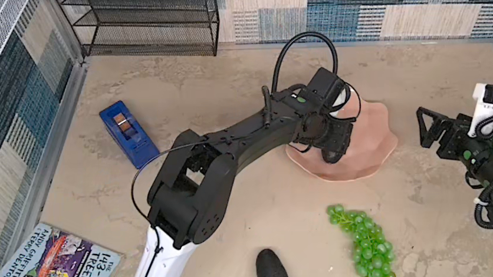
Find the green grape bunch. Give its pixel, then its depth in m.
(374, 257), 0.833 m
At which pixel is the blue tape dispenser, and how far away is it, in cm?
(118, 119), 99.3 cm
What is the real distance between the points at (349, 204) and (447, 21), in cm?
61.0
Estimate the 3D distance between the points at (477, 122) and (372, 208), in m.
0.30
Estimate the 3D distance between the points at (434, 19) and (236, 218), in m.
0.75
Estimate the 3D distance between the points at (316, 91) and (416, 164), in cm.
35.4
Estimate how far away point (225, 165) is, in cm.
56.9
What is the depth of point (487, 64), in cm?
118.6
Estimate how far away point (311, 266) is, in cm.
86.2
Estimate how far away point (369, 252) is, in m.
0.83
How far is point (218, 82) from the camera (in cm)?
115.1
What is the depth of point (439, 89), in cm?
113.5
